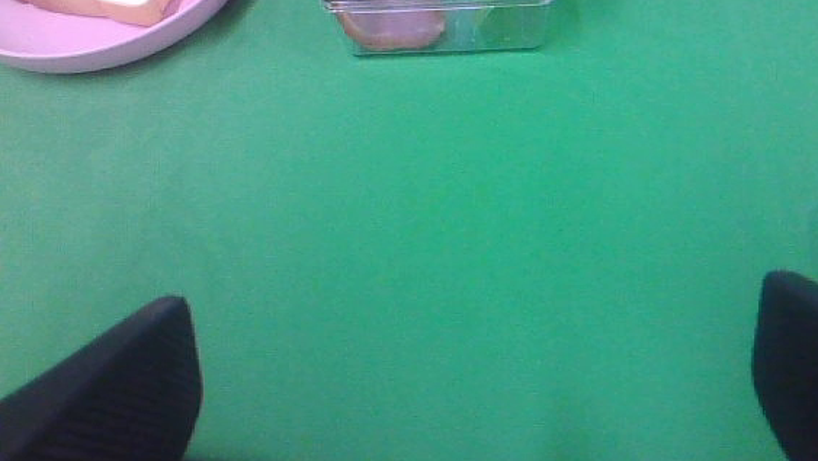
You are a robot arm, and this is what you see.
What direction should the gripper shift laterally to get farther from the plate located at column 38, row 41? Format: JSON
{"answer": "right"}
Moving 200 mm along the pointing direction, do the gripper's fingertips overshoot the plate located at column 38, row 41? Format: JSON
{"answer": false}
